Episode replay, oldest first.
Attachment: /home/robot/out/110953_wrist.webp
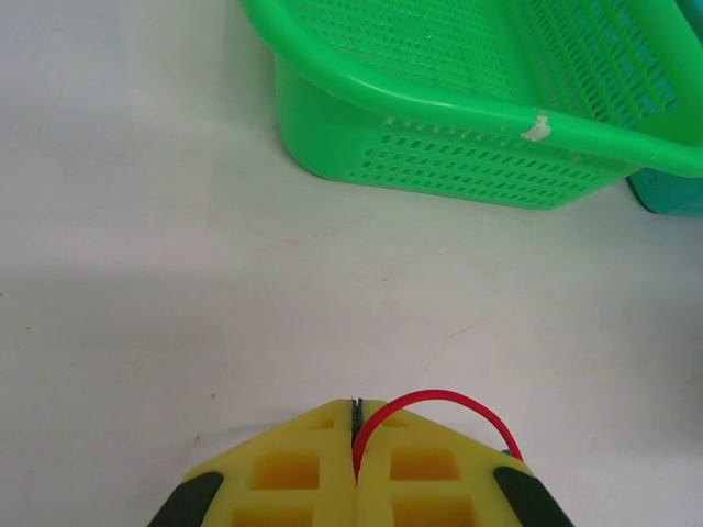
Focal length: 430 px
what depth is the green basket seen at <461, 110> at It's about 15.2 cm away.
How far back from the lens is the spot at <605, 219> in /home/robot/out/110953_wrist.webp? 30.9 cm from the camera.
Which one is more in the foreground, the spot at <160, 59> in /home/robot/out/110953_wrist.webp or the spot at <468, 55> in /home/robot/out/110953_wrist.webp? Pretty sure it's the spot at <160, 59> in /home/robot/out/110953_wrist.webp.
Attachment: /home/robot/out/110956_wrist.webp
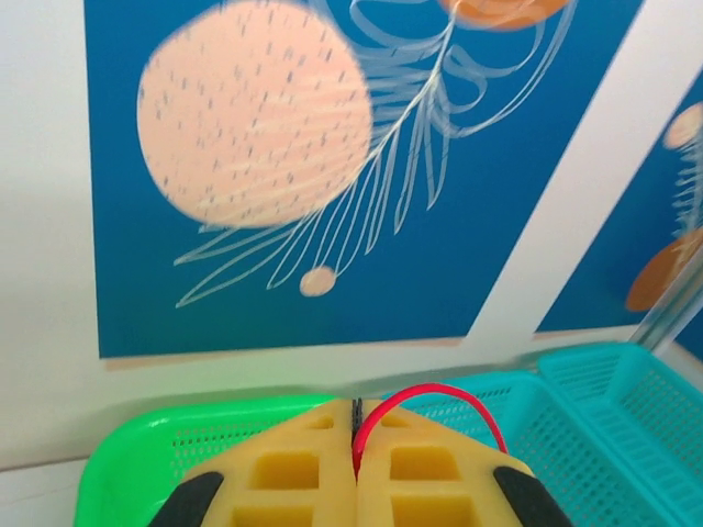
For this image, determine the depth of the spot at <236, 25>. About 27.5 cm.
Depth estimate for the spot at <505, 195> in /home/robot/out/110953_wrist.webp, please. Looks like 25.2 cm.
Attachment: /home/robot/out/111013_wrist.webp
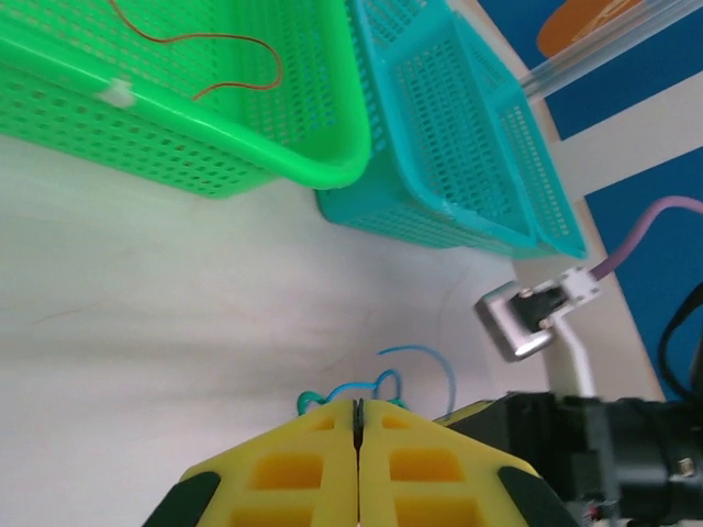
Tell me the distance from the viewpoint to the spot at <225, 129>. Somewhere near 17.5 cm.
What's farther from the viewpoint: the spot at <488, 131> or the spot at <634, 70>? The spot at <634, 70> lies farther out.
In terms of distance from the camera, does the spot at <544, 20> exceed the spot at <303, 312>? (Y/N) Y
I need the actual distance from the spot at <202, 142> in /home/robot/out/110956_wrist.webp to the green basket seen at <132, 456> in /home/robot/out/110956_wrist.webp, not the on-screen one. About 26.8 cm, straight-line.
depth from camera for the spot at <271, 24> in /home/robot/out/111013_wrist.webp I'd estimate 32.8 cm.
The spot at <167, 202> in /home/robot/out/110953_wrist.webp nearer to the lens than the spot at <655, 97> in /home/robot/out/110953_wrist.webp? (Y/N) Y
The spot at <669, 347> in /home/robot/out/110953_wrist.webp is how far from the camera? Approximately 27.3 cm.
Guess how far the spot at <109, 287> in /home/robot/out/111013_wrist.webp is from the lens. About 21.6 cm.
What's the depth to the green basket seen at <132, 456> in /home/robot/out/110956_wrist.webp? Close to 36.2 cm.
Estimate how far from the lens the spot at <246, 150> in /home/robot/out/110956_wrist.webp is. 32.3 cm, roughly.
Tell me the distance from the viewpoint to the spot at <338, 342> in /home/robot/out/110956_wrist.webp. Around 48.0 cm.
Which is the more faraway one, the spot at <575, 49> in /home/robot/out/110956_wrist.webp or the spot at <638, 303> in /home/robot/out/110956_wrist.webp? I think the spot at <638, 303> in /home/robot/out/110956_wrist.webp.
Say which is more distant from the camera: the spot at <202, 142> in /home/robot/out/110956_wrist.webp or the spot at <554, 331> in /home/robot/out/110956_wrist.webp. It would be the spot at <554, 331> in /home/robot/out/110956_wrist.webp.
